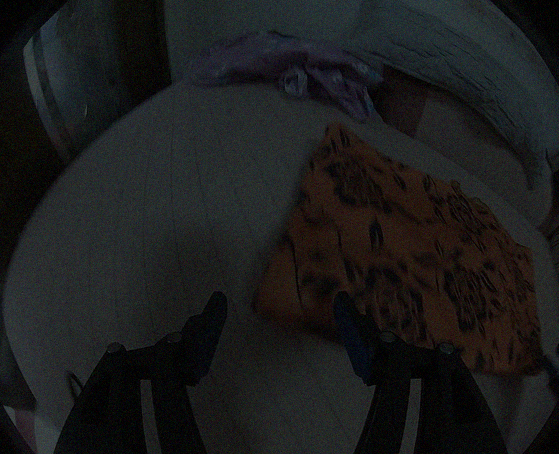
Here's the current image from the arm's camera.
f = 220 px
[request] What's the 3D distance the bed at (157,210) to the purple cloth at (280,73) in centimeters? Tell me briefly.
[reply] About 36.4 centimetres apart.
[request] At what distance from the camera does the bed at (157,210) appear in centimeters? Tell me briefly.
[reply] Estimated at 23.6 centimetres.
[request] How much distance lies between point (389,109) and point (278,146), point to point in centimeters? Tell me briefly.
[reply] Close to 33.6 centimetres.
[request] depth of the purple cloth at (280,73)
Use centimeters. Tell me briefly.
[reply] Maybe 35.0 centimetres.
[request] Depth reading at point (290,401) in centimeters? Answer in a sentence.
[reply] It's roughly 14.4 centimetres from the lens.
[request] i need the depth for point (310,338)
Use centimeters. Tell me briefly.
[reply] Around 17.6 centimetres.
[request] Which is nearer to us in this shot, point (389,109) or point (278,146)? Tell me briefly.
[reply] Point (278,146), it seems.
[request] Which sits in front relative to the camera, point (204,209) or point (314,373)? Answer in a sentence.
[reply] That's point (314,373).
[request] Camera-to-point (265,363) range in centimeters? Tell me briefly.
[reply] Somewhere near 16.2 centimetres.
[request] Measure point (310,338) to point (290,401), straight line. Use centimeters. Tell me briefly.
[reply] 6.2 centimetres or so.
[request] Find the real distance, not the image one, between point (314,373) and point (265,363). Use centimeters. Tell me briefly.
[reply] Straight line: 4.5 centimetres.
